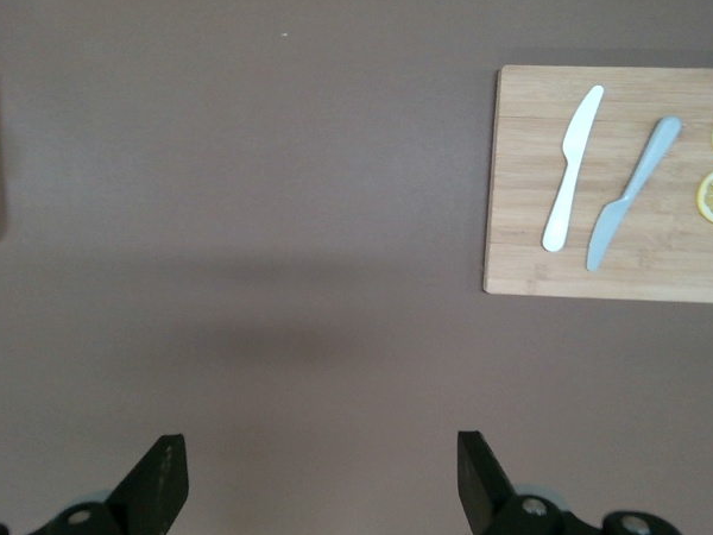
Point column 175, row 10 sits 49.1 centimeters from the camera.
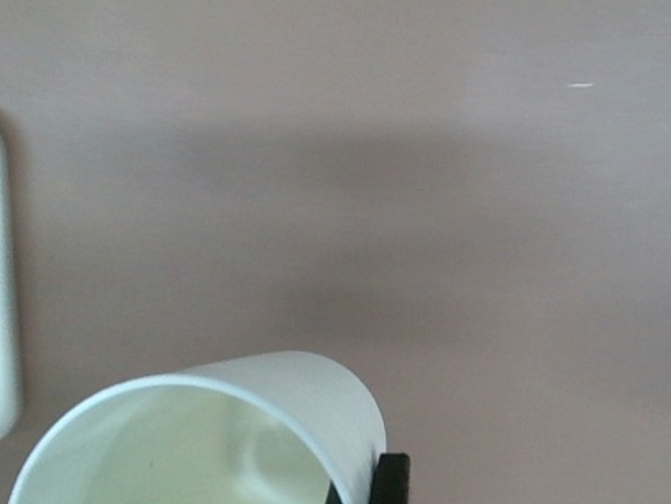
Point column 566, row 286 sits 32.7 centimeters from the camera.
